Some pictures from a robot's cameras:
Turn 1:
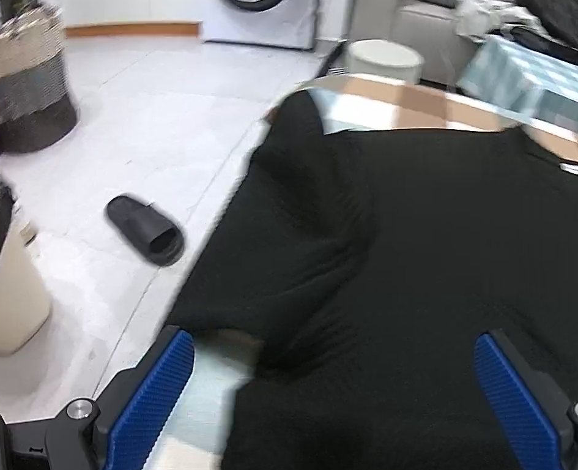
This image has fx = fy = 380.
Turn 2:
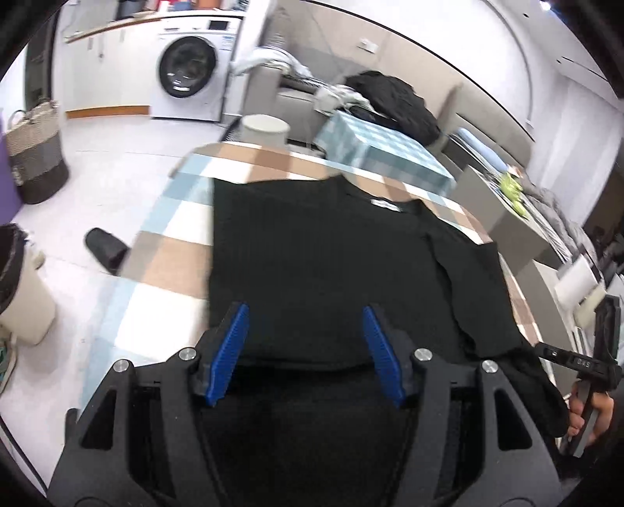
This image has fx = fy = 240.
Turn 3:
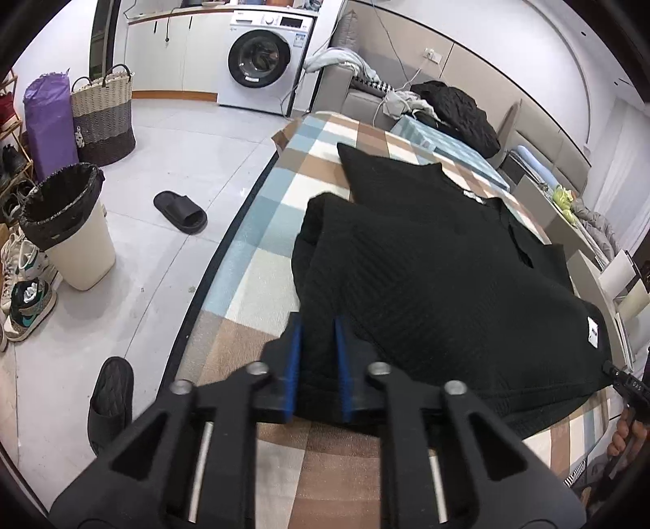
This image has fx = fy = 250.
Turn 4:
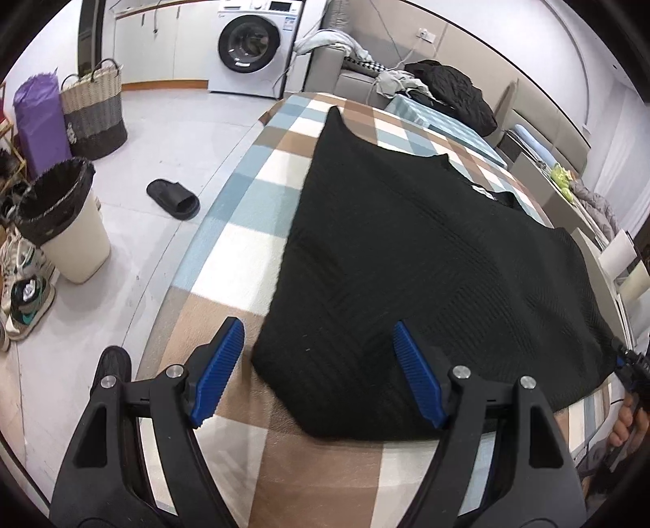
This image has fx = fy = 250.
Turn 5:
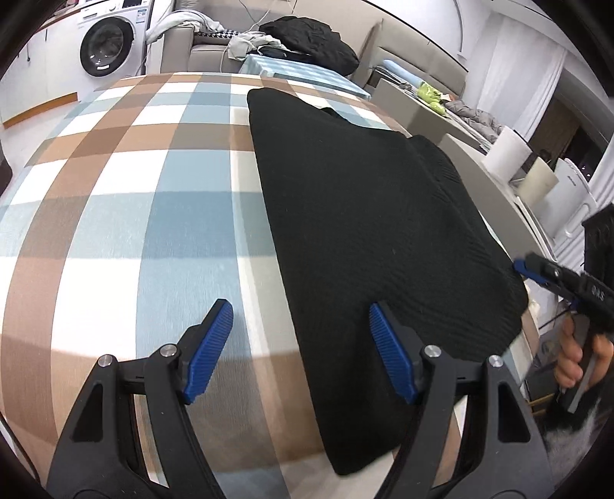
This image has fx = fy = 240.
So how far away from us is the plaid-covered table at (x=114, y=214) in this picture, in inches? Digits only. 6.2
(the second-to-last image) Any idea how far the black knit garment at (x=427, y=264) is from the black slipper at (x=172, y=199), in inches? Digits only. 39.0
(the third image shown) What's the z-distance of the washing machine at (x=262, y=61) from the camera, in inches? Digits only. 65.7
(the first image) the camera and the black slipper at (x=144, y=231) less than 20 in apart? No.
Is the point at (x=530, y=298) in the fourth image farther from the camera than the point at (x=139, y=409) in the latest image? Yes.
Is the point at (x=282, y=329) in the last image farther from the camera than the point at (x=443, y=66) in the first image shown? No.
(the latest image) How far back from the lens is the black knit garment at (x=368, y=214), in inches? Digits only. 8.4
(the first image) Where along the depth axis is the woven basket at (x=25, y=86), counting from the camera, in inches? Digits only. 44.2
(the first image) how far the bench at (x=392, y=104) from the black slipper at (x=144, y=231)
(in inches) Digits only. 29.9
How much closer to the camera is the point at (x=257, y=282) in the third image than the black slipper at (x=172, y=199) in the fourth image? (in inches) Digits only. 27.2
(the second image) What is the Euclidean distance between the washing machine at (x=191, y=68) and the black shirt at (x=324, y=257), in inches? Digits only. 83.6
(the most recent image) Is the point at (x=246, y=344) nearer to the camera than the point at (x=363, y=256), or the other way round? point at (x=246, y=344)
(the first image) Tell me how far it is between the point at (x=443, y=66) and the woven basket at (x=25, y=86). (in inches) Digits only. 75.2
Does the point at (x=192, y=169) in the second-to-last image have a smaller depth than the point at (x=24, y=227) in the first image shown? No.
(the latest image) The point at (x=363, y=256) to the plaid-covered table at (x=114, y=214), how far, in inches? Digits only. 8.4
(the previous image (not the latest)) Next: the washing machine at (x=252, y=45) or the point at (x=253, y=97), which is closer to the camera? washing machine at (x=252, y=45)
